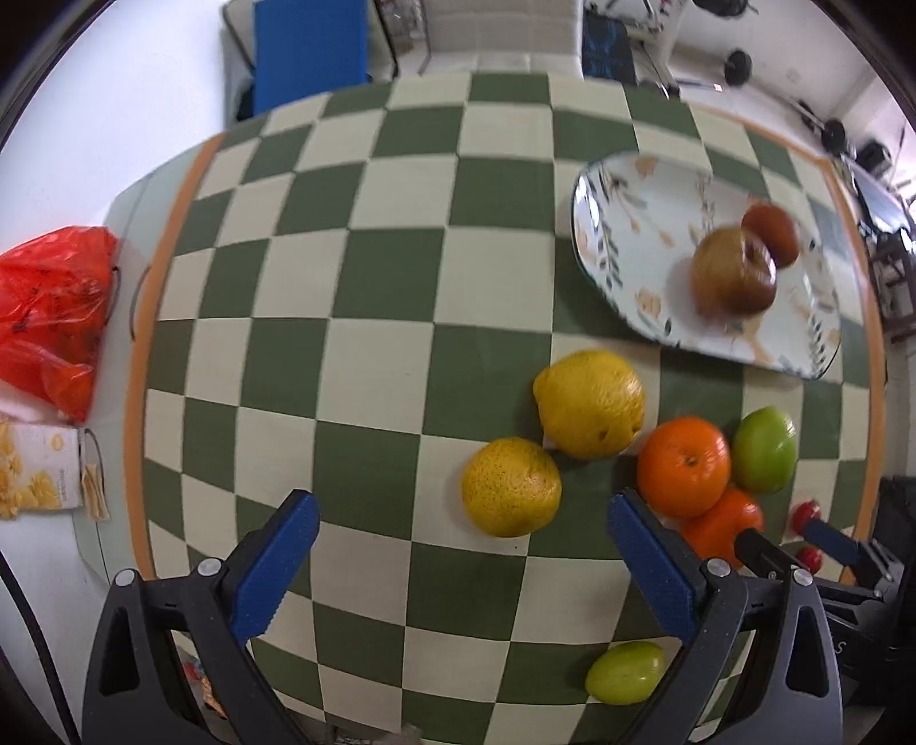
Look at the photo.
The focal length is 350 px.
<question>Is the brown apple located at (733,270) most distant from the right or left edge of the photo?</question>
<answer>Left.</answer>
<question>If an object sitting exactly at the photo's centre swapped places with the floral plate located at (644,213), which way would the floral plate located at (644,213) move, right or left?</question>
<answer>Left.</answer>
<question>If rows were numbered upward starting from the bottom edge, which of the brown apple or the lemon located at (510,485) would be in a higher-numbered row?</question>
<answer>The brown apple.</answer>
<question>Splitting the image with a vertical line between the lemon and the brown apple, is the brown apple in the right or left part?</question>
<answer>Right.</answer>
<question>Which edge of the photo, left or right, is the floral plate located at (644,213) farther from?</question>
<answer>Left.</answer>
